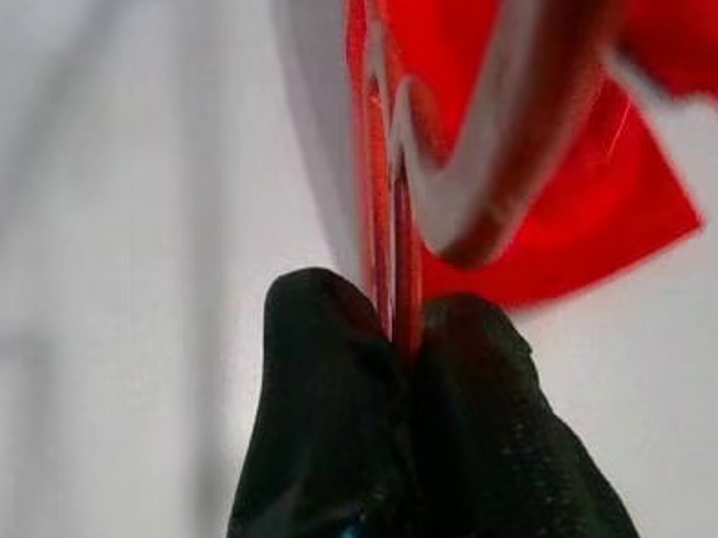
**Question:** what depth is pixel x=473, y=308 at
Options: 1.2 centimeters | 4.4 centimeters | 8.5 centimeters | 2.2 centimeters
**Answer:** 8.5 centimeters

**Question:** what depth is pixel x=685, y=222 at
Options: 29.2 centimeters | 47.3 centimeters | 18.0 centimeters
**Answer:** 29.2 centimeters

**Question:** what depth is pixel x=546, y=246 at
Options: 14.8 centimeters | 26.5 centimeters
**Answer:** 26.5 centimeters

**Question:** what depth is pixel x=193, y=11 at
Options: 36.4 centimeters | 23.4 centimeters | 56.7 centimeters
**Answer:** 23.4 centimeters

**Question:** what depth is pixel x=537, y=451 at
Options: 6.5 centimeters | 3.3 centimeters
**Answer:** 6.5 centimeters

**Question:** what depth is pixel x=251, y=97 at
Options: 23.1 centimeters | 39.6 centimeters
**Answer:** 23.1 centimeters

